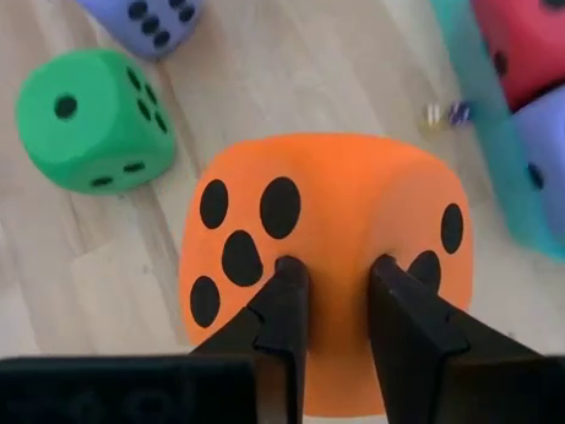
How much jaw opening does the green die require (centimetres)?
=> 9.5cm.
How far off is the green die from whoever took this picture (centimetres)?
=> 25.3cm.
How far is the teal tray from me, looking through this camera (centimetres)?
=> 28.4cm.
